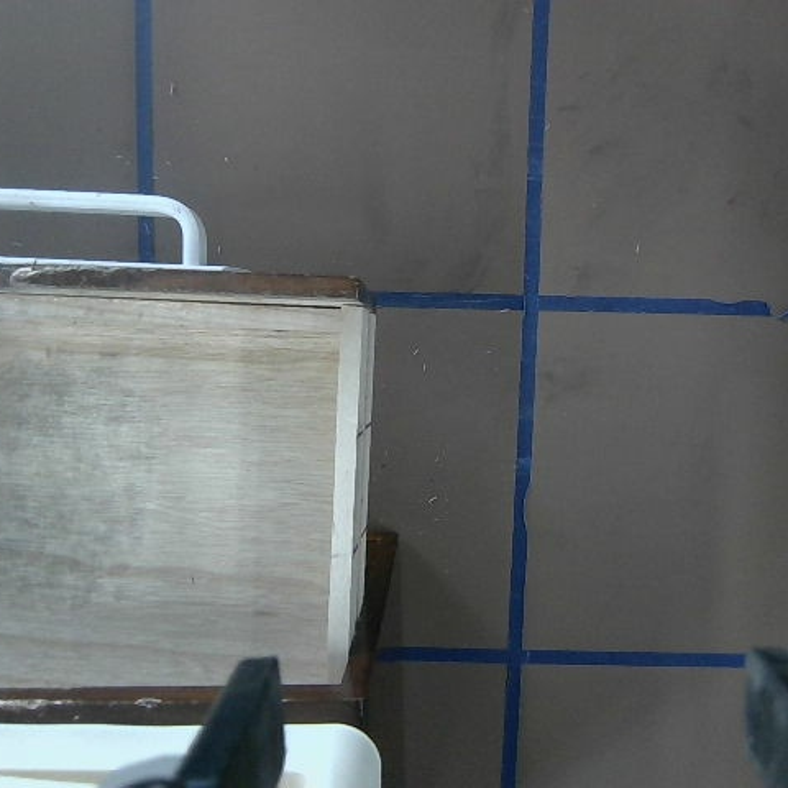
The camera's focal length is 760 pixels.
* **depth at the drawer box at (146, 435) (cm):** 37
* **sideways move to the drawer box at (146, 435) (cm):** left by 16
